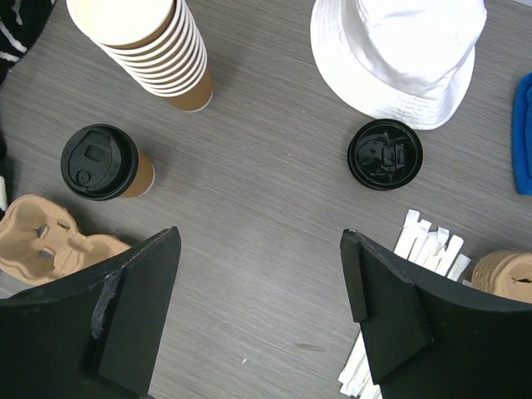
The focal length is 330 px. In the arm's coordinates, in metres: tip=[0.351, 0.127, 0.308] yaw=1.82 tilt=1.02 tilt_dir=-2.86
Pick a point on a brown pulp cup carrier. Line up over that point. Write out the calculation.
Brown pulp cup carrier: at (45, 248)
Going straight down, the gripper lands at: (278, 244)
Error right in the image ~ -0.326 m
Error up in the image ~ -0.009 m
Image right, in the arm's axes = (cos(yaw), sin(yaw)) = (cos(1.82), sin(1.82)) = (-0.247, 0.969)
Image up, in the arm's axes = (-sin(yaw), cos(yaw)) = (-0.969, -0.247)
Move = error right * image right + error up * image up = -0.326 * (-0.247, 0.969) + (-0.009) * (-0.969, -0.247) = (0.089, -0.314) m
Goal = tip + move = (0.351, 0.127) + (0.089, -0.314) = (0.440, -0.187) m
Distance to move = sqrt(0.089**2 + (-0.314)**2) = 0.326 m
Lined up before the move (within 0.02 m)? 0.326 >= 0.02, so no
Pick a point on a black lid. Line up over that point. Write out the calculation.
Black lid: at (385, 153)
Going straight down, the gripper lands at: (278, 244)
Error right in the image ~ 0.139 m
Error up in the image ~ 0.116 m
Image right, in the arm's axes = (cos(yaw), sin(yaw)) = (cos(1.82), sin(1.82)) = (-0.247, 0.969)
Image up, in the arm's axes = (-sin(yaw), cos(yaw)) = (-0.969, -0.247)
Move = error right * image right + error up * image up = 0.139 * (-0.247, 0.969) + 0.116 * (-0.969, -0.247) = (-0.147, 0.106) m
Goal = tip + move = (0.351, 0.127) + (-0.147, 0.106) = (0.204, 0.233) m
Distance to move = sqrt((-0.147)**2 + 0.106**2) = 0.181 m
Lined up before the move (within 0.02 m)? 0.181 >= 0.02, so no
